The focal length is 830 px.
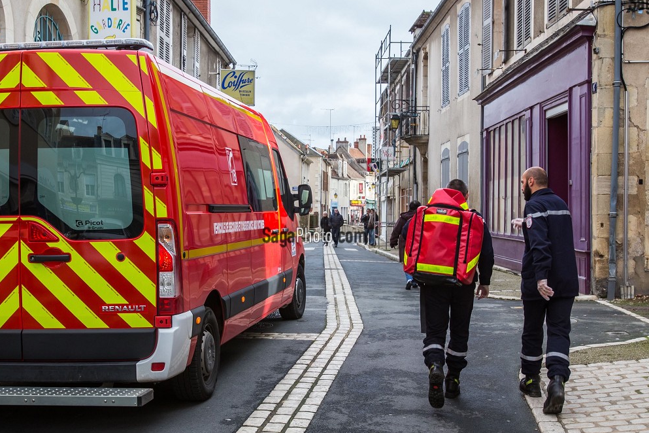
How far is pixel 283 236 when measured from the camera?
10038 millimetres

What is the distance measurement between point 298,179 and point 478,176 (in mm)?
48503

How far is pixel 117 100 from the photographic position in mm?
5656

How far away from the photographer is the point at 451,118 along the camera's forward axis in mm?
27504

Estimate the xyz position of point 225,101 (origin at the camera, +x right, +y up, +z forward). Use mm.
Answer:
(-947, 1105, 7999)

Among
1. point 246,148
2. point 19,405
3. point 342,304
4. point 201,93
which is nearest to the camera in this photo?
point 19,405

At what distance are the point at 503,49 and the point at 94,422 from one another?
16825 mm

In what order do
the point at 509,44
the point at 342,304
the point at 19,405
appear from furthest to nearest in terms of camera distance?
1. the point at 509,44
2. the point at 342,304
3. the point at 19,405

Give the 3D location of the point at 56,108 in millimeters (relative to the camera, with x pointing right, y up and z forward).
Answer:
(-1831, 738, 5680)

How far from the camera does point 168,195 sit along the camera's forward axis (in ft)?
18.5

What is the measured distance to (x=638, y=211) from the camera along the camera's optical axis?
13.9 metres

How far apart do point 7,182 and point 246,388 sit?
2.64 metres

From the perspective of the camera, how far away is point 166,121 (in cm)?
575

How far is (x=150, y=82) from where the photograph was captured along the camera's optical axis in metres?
5.71

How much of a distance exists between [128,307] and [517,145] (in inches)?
581

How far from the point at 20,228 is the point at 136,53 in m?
1.43

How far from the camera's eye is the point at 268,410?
622 cm

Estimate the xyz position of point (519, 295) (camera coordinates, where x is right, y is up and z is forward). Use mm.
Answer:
(3292, -1333, 14086)

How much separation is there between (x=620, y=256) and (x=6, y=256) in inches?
428

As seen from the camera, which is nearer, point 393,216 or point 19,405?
point 19,405

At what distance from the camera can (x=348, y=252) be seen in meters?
35.0

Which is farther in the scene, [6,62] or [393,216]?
[393,216]

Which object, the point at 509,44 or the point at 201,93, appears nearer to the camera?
the point at 201,93
